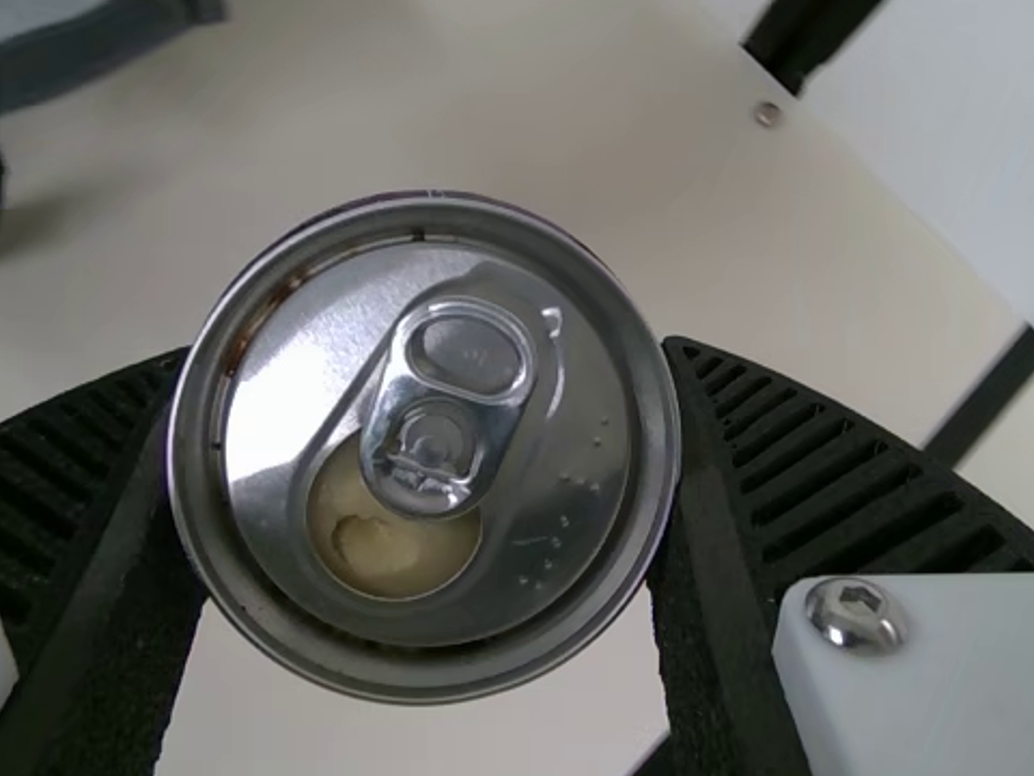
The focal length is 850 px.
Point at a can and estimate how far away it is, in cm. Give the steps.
Location: (425, 442)
Edge pixels: (309, 678), (539, 219)
Span in the image = √((539 − 309)² + (678 − 219)²) = 513 px
Real span ≈ 5.4 cm
Distance = focal length × real span / span in the image = 850 × 5.4 / 513 = 8.9 cm
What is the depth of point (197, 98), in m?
0.389
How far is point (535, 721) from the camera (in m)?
0.336
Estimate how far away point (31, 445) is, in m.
0.089
